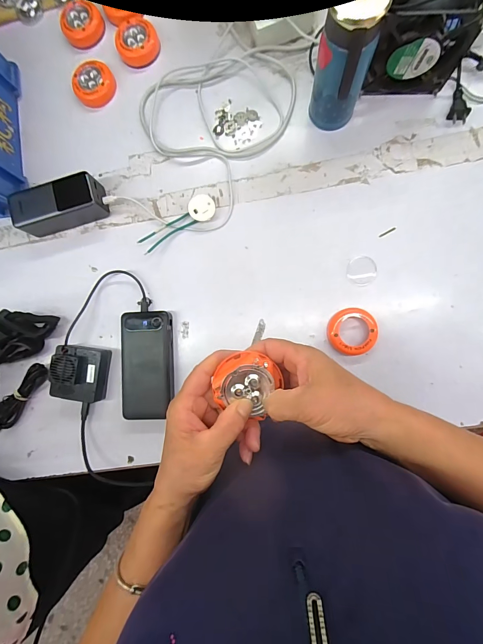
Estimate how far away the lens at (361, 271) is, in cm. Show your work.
Opposite edges: (346, 271), (377, 270)
True span: about 4.5 cm
Span in pixels = sqrt((377 - 346)^2 + (271 - 270)^2) = 31 px
Focal length: about 320 px
Depth = focal length * true span / span in pixels = 320 * 4.5 / 31 = 46.5 cm
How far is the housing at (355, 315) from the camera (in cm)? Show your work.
Opposite edges: (326, 331), (378, 331)
True span: about 7.3 cm
Span in pixels = 378 - 326 = 52 px
Depth = focal length * true span / span in pixels = 320 * 7.3 / 52 = 44.9 cm
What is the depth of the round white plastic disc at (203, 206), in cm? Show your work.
Opposite edges: (187, 208), (215, 208)
True span: about 4.3 cm
Span in pixels = 215 - 187 = 28 px
Depth = focal length * true span / span in pixels = 320 * 4.3 / 28 = 49.1 cm
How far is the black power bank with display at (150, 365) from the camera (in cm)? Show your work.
Opposite edges: (147, 310), (149, 419)
True span: about 16.1 cm
Span in pixels = sqrt((149 - 147)^2 + (419 - 310)^2) = 109 px
Depth = focal length * true span / span in pixels = 320 * 16.1 / 109 = 47.3 cm
